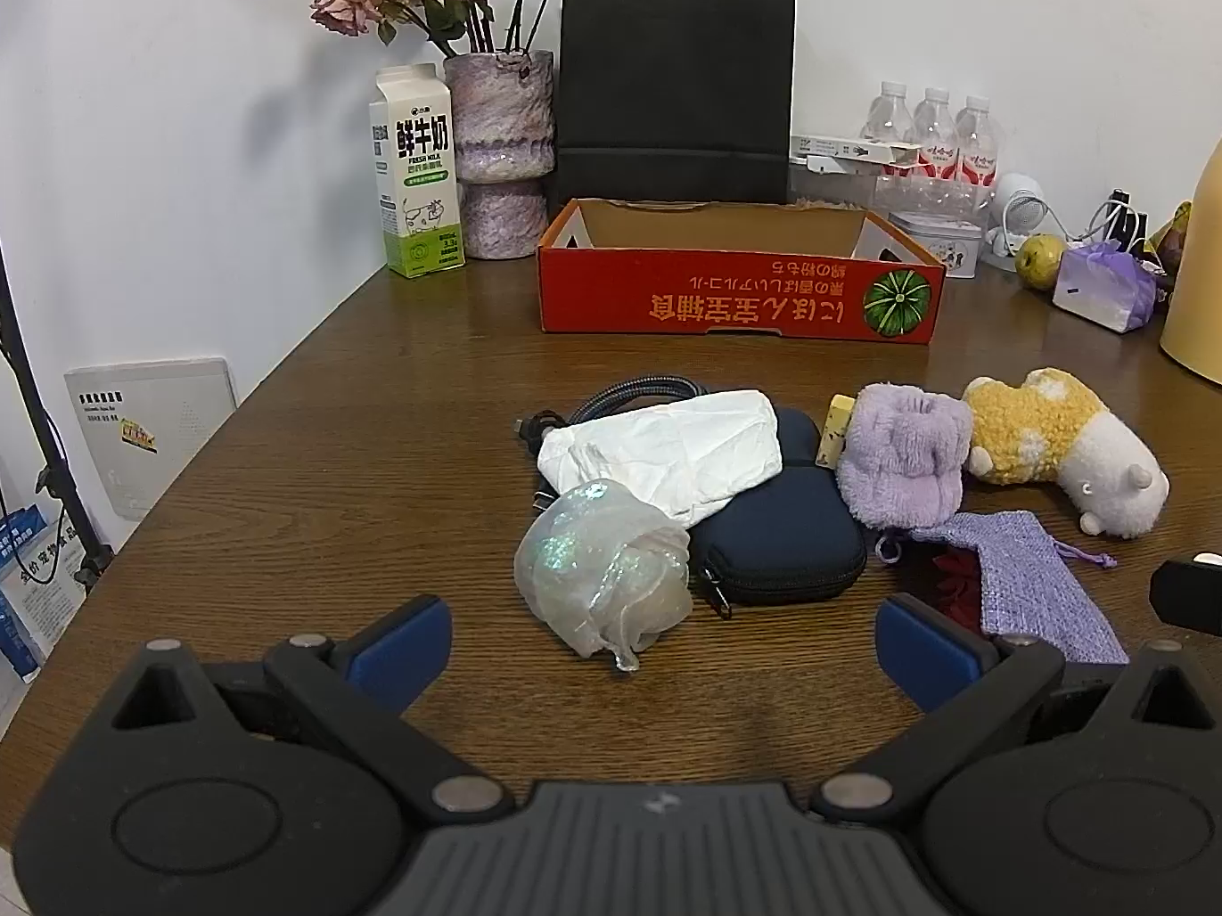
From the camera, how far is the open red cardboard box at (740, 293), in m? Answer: about 0.510 metres
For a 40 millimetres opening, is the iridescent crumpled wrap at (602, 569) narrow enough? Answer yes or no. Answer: no
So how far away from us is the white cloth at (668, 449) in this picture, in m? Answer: about 0.308 metres
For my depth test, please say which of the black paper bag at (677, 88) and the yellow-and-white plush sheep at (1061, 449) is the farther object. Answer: the black paper bag
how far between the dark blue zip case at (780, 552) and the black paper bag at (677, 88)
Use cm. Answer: about 57.0 centimetres
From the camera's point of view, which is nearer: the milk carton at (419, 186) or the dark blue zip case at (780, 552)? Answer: the dark blue zip case
